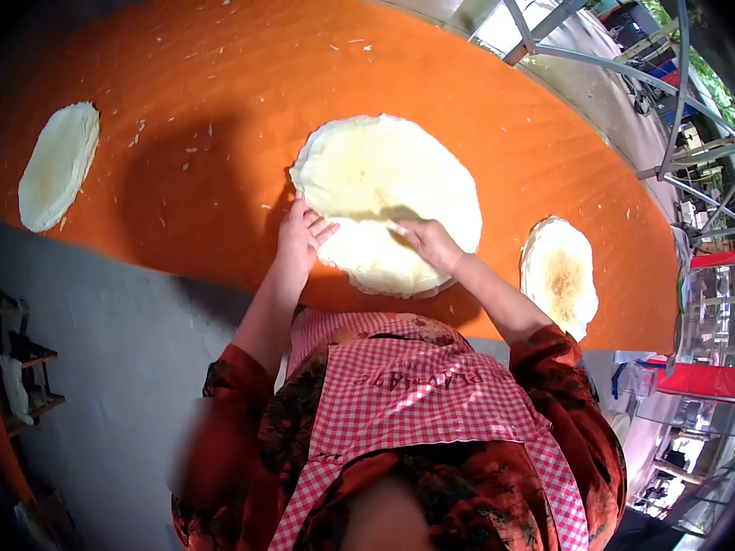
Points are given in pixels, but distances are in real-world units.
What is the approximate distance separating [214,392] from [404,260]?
464 mm

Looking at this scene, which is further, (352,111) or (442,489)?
(352,111)

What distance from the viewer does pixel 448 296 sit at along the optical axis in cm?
63.0

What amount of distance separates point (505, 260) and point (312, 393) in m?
0.59

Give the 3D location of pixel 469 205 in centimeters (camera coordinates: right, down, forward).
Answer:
(23.8, -16.3, 61.3)

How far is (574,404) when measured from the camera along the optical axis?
22.7cm

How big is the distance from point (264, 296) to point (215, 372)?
131 millimetres

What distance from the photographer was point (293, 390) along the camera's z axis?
270mm

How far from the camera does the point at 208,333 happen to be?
46.24 inches

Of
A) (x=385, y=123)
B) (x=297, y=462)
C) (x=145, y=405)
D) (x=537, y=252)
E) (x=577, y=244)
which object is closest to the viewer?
(x=297, y=462)

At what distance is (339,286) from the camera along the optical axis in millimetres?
561

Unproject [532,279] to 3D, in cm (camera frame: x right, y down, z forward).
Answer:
(44.5, 1.1, 67.2)

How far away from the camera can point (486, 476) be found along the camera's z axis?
0.16 m

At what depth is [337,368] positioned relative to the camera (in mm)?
293

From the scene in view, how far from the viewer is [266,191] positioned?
528 millimetres

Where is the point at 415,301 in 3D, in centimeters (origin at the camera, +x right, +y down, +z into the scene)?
(10.5, 5.7, 60.7)

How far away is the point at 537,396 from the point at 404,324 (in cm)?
23.5

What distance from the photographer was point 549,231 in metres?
0.69

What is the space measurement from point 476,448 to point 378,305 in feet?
1.40

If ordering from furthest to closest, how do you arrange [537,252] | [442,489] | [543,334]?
[537,252], [543,334], [442,489]

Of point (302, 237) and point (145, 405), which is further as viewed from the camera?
point (145, 405)

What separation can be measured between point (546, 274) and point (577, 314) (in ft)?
0.74
